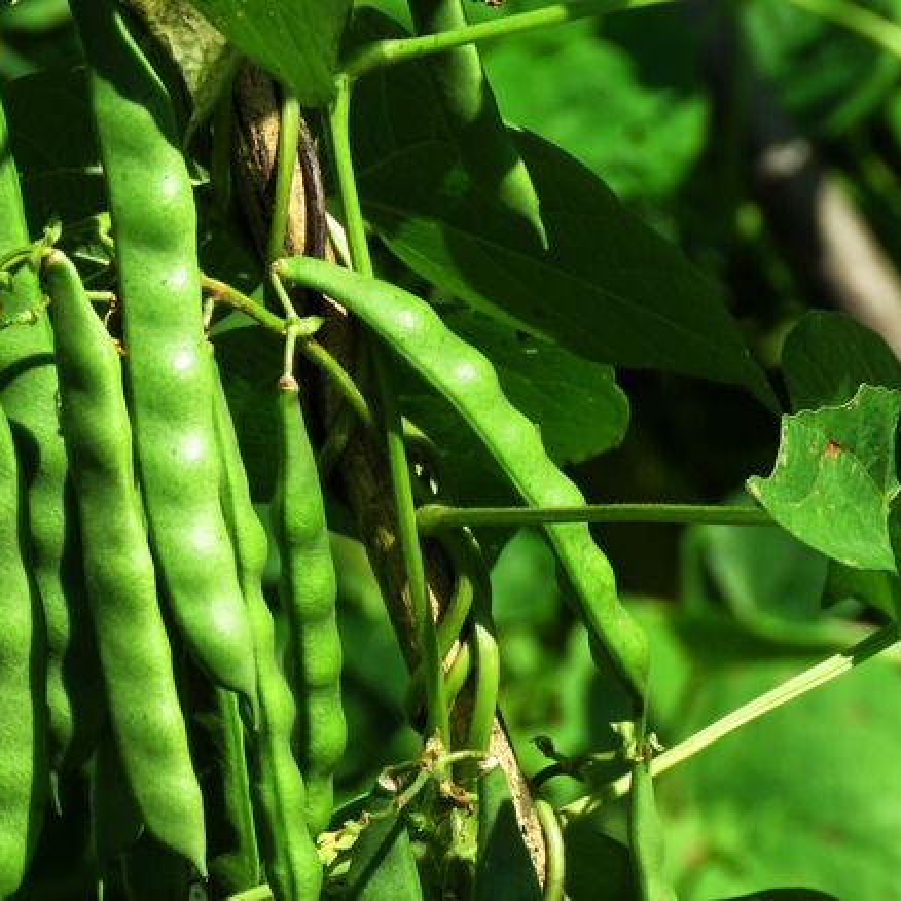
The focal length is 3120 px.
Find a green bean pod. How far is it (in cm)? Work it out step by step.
Location: (124, 572)
Edge pixels: (56, 251), (198, 869)
Size in pixels = √((198 − 56)² + (869 − 251)²) = 634 px
Real size ≈ 12.8 cm
Depth = focal length × real size ÷ size in pixels = 3120 × 12.8 ÷ 634 = 63.0 cm
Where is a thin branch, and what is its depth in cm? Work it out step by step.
Location: (585, 513)
Edge pixels: (416, 517), (770, 517)
Size in pixels = 770 − 416 = 354 px
Real size ≈ 7.3 cm
Depth = focal length × real size ÷ size in pixels = 3120 × 7.3 ÷ 354 = 64.3 cm
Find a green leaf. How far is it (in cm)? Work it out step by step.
Location: (533, 282)
Edge pixels: (356, 118), (772, 398)
Size in pixels = √((772 − 356)² + (398 − 118)²) = 501 px
Real size ≈ 11.4 cm
Depth = focal length × real size ÷ size in pixels = 3120 × 11.4 ÷ 501 = 71.0 cm
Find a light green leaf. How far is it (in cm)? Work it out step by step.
Location: (838, 478)
Edge pixels: (825, 554), (862, 387)
Size in pixels = √((862 − 825)² + (554 − 387)²) = 171 px
Real size ≈ 3.5 cm
Depth = focal length × real size ÷ size in pixels = 3120 × 3.5 ÷ 171 = 63.9 cm
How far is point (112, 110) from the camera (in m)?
0.634
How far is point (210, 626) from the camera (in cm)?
62.7
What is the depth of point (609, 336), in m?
0.716
